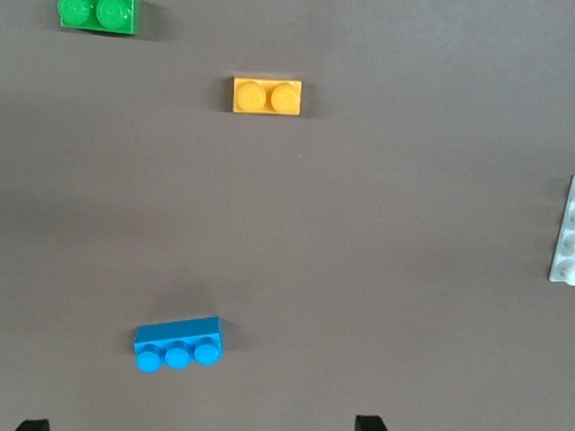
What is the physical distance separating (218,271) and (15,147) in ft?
0.818

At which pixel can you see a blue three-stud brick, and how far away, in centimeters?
(179, 345), 55.1 centimeters

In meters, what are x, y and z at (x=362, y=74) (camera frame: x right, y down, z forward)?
(0.073, -0.139, 0.521)

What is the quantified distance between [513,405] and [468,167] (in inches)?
13.15

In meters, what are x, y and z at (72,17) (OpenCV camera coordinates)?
(-0.183, -0.168, 0.424)

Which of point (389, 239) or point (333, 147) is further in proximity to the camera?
point (389, 239)

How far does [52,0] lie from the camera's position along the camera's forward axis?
0.460 m

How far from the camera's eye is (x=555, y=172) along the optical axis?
1.915 ft

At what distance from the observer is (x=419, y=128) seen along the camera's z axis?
54.7cm

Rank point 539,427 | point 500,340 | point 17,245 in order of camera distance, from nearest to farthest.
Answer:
point 17,245 < point 500,340 < point 539,427

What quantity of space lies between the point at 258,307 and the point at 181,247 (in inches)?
4.50

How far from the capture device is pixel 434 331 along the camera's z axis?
0.631 meters

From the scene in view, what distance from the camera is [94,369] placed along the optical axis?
58.8 centimetres

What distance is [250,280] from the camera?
0.578 meters

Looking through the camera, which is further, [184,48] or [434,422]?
[434,422]

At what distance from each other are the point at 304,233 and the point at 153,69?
0.761 feet

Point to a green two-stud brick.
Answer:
[95,9]

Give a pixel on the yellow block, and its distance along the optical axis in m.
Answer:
(267,95), 0.480 m

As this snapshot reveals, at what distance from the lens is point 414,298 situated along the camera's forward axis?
612 mm

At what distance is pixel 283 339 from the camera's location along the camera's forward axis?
0.608 m
